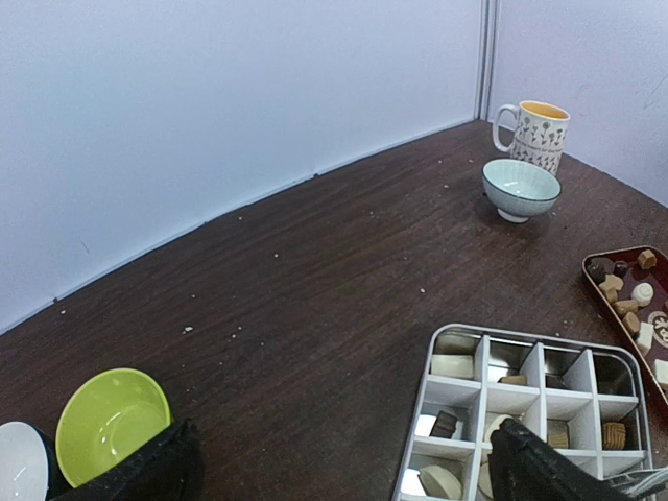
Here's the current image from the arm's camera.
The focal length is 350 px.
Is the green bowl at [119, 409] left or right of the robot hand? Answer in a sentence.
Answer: Horizontally, the green bowl at [119, 409] is offset from the gripper to the left.
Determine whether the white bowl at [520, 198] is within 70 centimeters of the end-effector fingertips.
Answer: Yes
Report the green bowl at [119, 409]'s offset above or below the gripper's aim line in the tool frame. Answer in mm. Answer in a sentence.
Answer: The TCP, moving up or down in the end effector's frame to center on the green bowl at [119, 409], needs to go 138 millimeters down.
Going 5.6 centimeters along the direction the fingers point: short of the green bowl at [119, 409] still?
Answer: Yes
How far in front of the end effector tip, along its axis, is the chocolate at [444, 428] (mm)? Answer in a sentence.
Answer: The chocolate at [444, 428] lies ahead of the gripper tips, along the gripper axis, by 94 millimeters.
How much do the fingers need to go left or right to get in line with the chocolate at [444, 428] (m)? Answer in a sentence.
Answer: Compared with the fingertips, the chocolate at [444, 428] sits off to the side by 0.071 meters to the right.
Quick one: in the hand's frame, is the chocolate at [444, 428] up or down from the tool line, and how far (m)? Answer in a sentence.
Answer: The up/down offset of the chocolate at [444, 428] from the tool axis, in the gripper's frame, is 0.117 meters down.
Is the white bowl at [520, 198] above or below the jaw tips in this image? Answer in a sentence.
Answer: In the image, the white bowl at [520, 198] is above the jaw tips.
